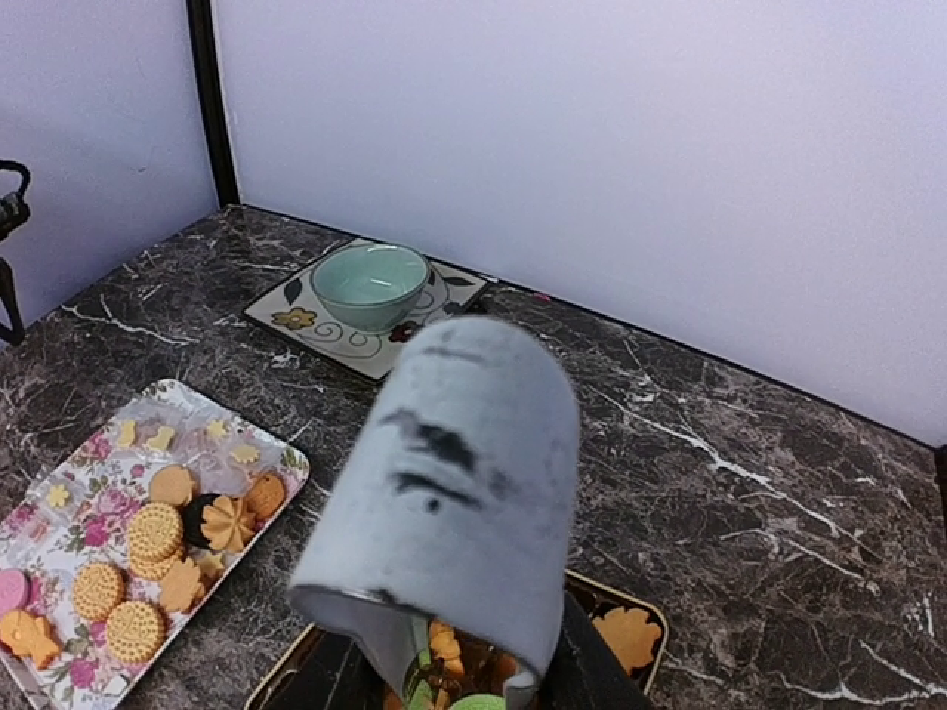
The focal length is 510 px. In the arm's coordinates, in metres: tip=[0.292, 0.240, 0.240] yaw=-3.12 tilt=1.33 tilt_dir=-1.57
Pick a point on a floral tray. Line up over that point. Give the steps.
Floral tray: at (48, 540)
Spot straight below the gripper: (461, 614)
Gap right in the picture ≈ -0.338 m
Gap up in the picture ≈ 0.101 m
Picture right, in the arm's axes = (cos(yaw), sin(yaw)) = (cos(-3.12), sin(-3.12)) = (-1.000, -0.022)
Picture up, in the arm's axes = (-sin(yaw), cos(yaw)) = (0.022, -1.000)
Move = gap right · picture right + gap up · picture up = -0.338 · (-1.000, -0.022) + 0.101 · (0.022, -1.000) = (0.340, -0.094) m
Target = tip + move = (0.292, 0.240) + (0.340, -0.094) = (0.632, 0.146) m
Distance to move = √(0.340² + (-0.094)²) = 0.353 m
Lined up to begin with (within 0.02 m)? 0.353 ≥ 0.02, so no
